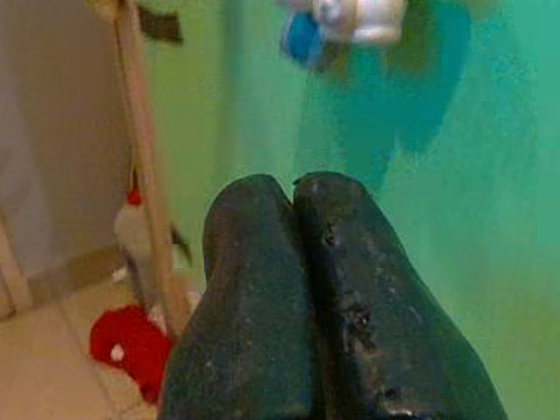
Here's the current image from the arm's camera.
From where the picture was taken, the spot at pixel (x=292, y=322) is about 2.5in away.
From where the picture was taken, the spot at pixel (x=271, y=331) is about 2.4in away.
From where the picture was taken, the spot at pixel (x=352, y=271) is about 2.8in away.
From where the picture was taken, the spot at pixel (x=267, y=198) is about 3.4in away.
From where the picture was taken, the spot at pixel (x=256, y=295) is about 2.6in away.
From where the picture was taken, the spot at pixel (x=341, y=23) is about 5.8in away.
